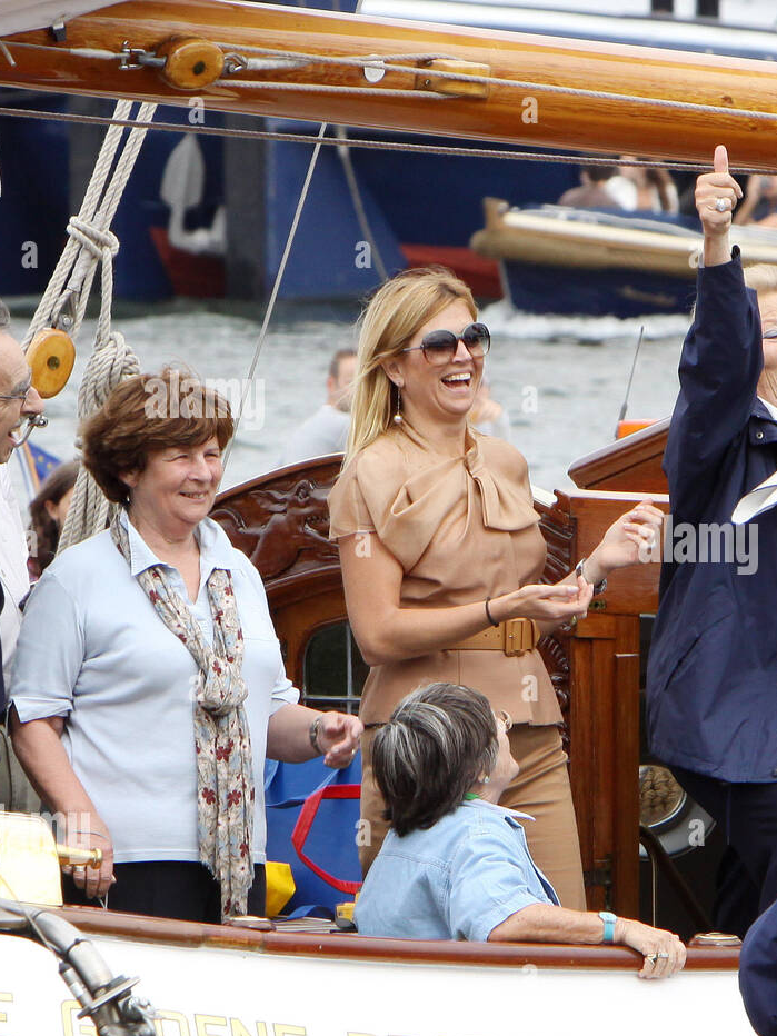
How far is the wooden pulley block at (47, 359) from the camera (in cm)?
763.7
